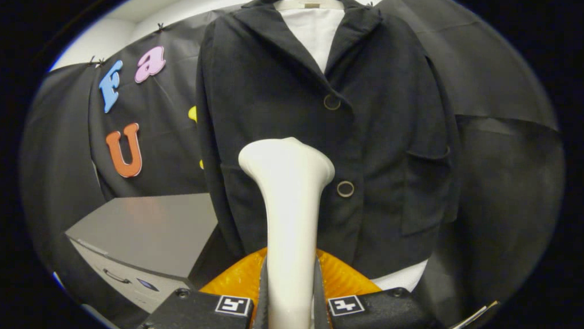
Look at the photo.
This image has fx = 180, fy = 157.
Say which is nearer to the lens: the spot at pixel [428, 73] or the grey cabinet at [151, 236].
Answer: The spot at pixel [428, 73].
Tell me the distance from the camera to the black jacket at [381, 138]. No need to be exact.
Answer: Roughly 8in.
From this vantage point, how far off is the spot at pixel [255, 55]? No need to be exact.
Answer: Roughly 8in.
How far off is the spot at pixel [416, 111] from whoever took this picture? No need to be exact.
Answer: Roughly 8in.
Distance of the spot at pixel [383, 211] from the lens? No need to be exact.
Answer: Roughly 9in.
